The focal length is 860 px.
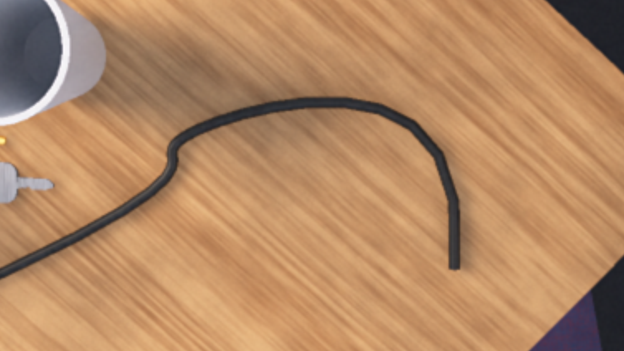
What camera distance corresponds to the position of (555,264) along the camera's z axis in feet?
1.613

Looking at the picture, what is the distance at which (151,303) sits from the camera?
494 mm

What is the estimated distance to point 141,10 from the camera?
47.7 centimetres

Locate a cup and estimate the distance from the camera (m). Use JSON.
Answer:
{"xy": [4, 47], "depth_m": 0.450}

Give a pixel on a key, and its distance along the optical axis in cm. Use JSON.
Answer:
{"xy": [5, 182], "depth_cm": 48.3}

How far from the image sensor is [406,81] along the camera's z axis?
1.578 feet

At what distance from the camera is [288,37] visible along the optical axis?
0.478 meters

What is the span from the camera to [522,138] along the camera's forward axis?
1.589 ft

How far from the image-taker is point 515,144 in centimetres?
48.5

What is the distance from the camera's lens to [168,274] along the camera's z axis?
0.492 m
